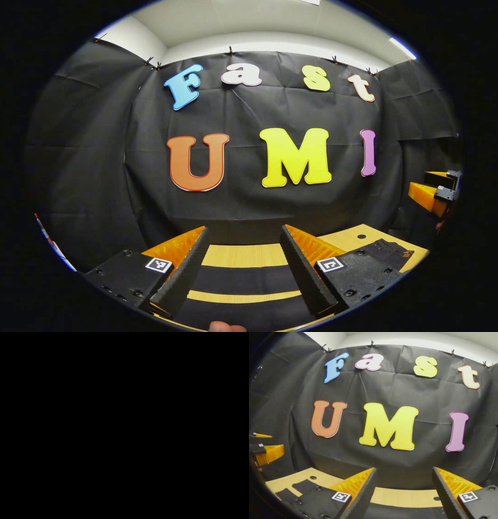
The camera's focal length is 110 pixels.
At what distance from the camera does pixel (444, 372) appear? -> roughly 618 mm
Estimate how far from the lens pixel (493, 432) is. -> roughly 457 mm
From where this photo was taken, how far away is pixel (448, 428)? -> roughly 567 mm
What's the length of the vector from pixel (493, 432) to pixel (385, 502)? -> roughly 1005 mm
